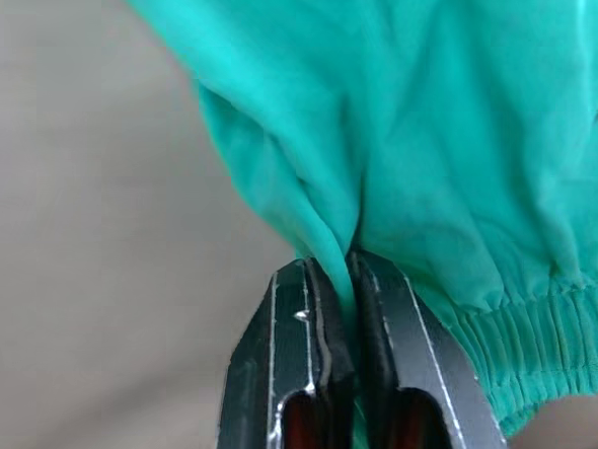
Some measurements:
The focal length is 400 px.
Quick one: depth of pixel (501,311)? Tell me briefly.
It's about 9.4 cm away.
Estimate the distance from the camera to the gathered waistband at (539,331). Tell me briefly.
Roughly 9.3 cm.
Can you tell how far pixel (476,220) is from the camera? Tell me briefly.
Depth: 9.2 cm.
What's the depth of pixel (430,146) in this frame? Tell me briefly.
Maybe 8.9 cm.
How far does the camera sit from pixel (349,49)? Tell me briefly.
8.8 cm or so.
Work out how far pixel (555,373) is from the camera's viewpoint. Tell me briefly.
Pixel (555,373) sits about 9.3 cm away.
